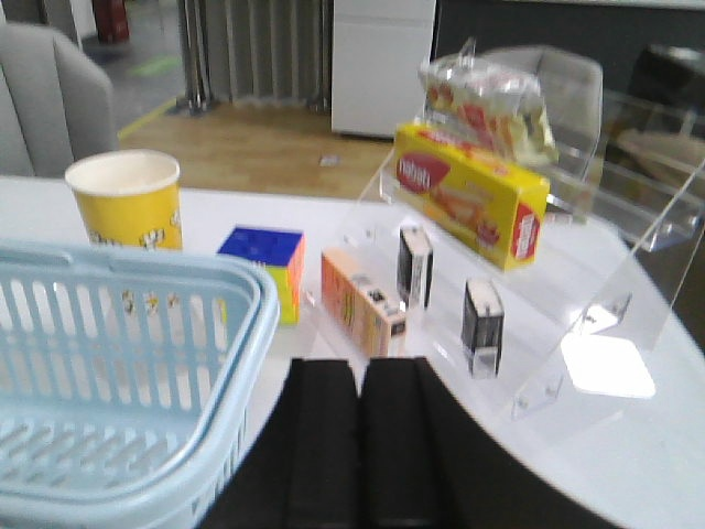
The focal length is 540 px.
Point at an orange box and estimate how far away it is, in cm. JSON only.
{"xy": [486, 198], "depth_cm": 49.4}
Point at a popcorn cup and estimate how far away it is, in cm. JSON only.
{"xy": [143, 215], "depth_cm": 58.5}
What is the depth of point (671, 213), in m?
0.400
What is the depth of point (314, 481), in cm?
7.8
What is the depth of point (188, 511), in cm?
31.5
